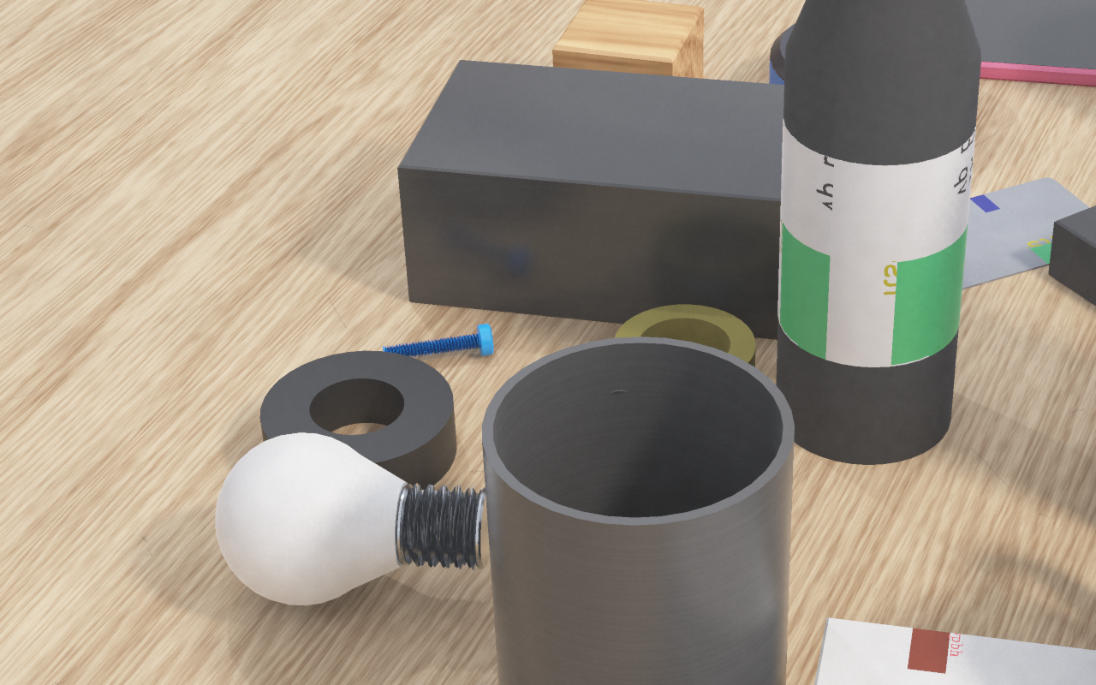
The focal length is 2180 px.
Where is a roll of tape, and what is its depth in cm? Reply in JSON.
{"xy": [371, 399], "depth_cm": 74.9}
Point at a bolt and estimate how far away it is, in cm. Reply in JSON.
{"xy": [449, 344], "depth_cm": 78.0}
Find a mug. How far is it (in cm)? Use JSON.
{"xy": [640, 572], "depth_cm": 55.3}
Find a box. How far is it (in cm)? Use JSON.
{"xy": [595, 194], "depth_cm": 77.0}
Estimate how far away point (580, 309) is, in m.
0.80
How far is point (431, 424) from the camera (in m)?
0.72
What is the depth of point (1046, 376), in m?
0.76
